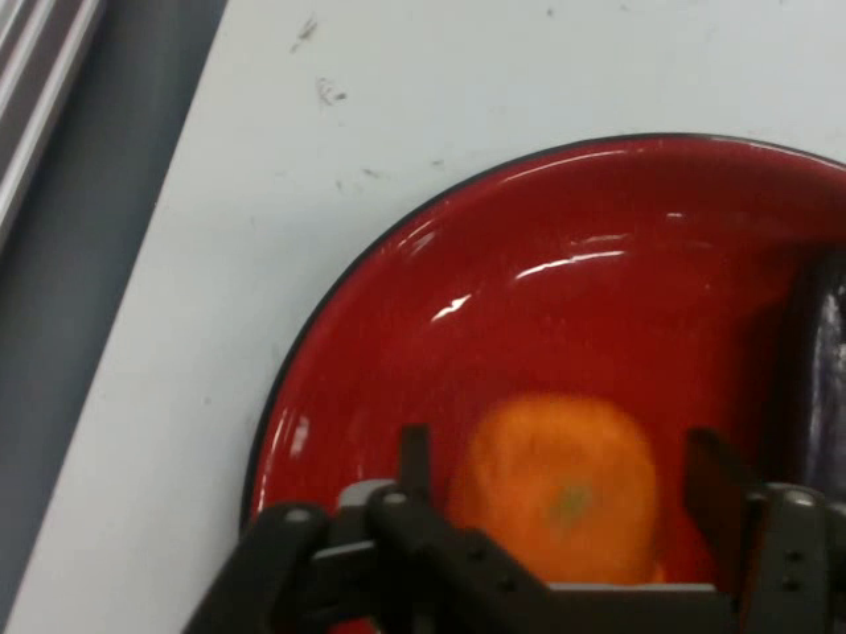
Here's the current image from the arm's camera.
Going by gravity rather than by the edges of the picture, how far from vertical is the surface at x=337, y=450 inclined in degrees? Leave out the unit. 37
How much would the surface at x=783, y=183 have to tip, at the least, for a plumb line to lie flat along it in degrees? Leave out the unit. 33
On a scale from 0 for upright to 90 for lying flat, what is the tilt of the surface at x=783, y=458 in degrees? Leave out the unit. 11
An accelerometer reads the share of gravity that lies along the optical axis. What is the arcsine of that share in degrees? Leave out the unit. 64
